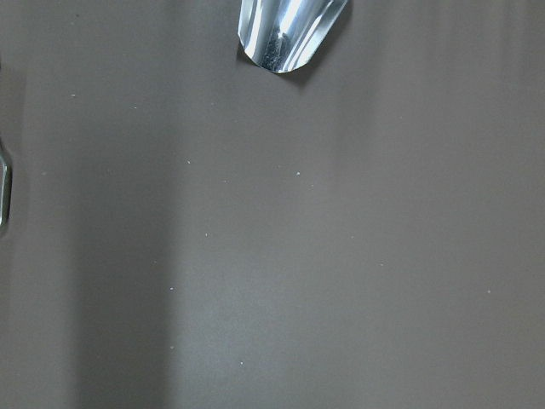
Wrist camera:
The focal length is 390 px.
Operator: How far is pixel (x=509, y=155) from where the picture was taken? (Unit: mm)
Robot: 388
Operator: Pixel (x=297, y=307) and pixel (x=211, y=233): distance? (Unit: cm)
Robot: 10.8
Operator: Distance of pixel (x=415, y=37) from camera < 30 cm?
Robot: No
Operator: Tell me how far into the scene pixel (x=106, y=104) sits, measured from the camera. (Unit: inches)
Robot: 14.0
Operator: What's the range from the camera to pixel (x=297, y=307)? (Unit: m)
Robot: 0.378
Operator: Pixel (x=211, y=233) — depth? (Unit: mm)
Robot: 369
